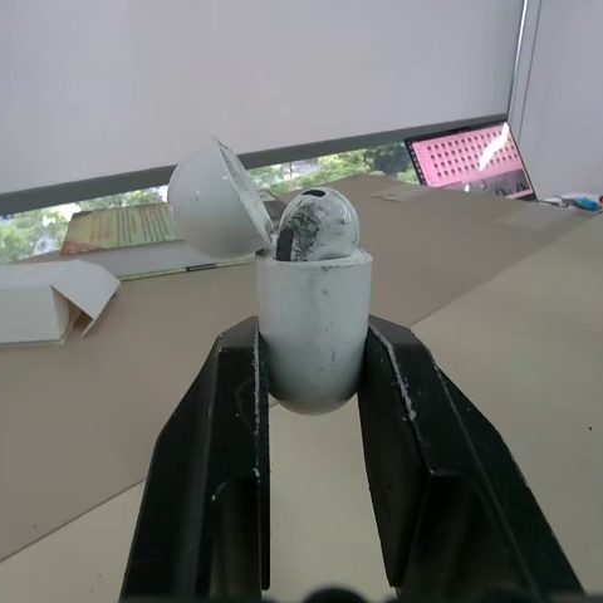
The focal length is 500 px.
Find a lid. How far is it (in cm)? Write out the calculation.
Position in the image: (221, 216)
Edge pixels: (189, 157), (243, 255)
Size in pixels = sqrt((243 - 189)**2 + (255 - 157)**2) = 112 px
Actual size ~ 1.7 cm
Depth = focal length * actual size / size in pixels = 500 * 1.7 / 112 = 7.6 cm
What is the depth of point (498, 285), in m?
0.358
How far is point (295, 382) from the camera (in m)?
0.081
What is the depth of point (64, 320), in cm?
32.6
